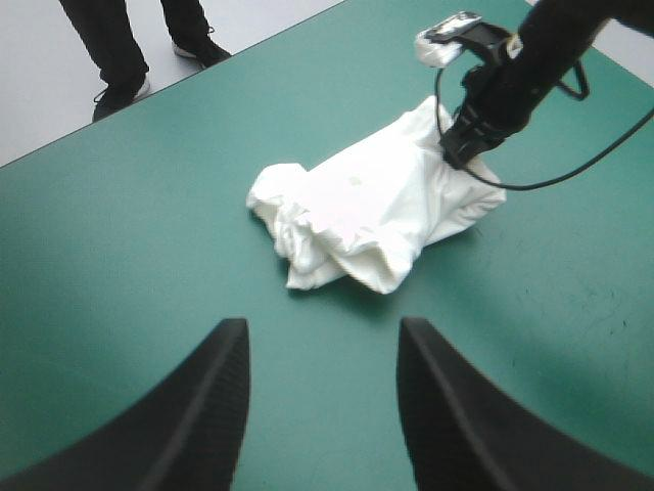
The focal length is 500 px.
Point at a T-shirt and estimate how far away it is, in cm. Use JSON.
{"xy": [368, 205], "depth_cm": 49.9}
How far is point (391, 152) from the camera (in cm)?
53.2
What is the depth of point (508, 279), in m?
0.55
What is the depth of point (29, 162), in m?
0.59
